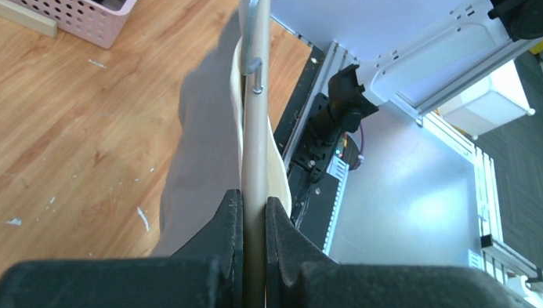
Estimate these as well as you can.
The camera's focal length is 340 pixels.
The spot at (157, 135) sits 49.2 cm from the camera.
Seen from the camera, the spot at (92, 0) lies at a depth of 47.9 cm.
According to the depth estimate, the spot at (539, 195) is 276.5 cm from the camera.
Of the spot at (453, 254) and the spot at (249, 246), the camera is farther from the spot at (453, 254).
